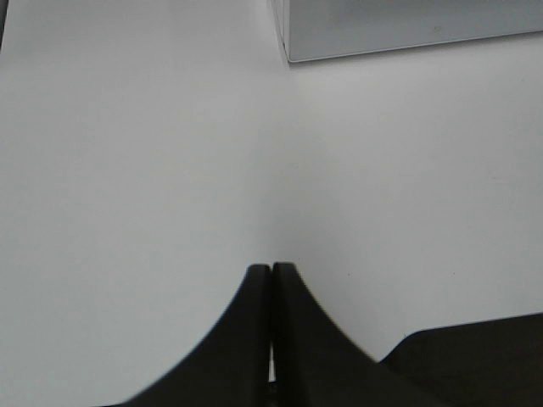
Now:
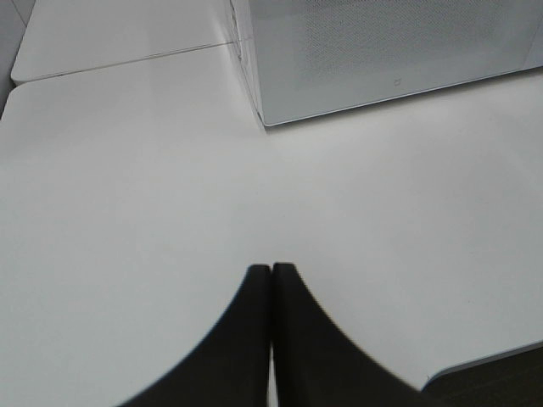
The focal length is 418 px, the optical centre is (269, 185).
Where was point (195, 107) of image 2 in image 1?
[217, 24]
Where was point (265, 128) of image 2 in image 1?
[290, 64]
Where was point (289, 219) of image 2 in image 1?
[305, 171]
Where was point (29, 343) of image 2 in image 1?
[63, 266]
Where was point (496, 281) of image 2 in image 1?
[487, 258]
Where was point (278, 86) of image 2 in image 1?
[311, 26]
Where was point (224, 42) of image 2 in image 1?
out of view
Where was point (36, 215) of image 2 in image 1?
[58, 136]
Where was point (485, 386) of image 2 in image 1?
[455, 347]
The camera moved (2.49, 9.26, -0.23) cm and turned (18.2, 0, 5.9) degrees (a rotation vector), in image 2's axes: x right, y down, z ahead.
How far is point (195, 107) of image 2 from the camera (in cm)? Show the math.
Same point in image 1: (217, 24)
Lens distortion: small
With the camera's turn undone = (217, 24) rotated by (-18.2, 0, -5.9) degrees = (212, 170)
Parallax in y = 170 − 107 = 63 px
Pixels from centre = 170 − 185 = -15 px
Depth = (focal length × move down − pixels from centre × move ahead) / parallax = (418 × 9.26 − (-15) × (-0.23)) / 63 = (3870.68 − 3.45) / 63 = 3867.23 / 63 = 61.4 cm
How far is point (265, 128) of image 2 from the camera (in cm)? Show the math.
Same point in image 1: (290, 64)
Lens distortion: small
With the camera's turn undone = (290, 64) rotated by (-18.2, 0, -5.9) degrees = (284, 198)
Parallax in y = 198 − 128 = 70 px
Pixels from centre = 198 − 185 = 13 px
Depth = (focal length × move down − pixels from centre × move ahead) / parallax = (418 × 9.26 − 13 × (-0.23)) / 70 = (3870.68 − (-2.99)) / 70 = 3873.67 / 70 = 55.3 cm
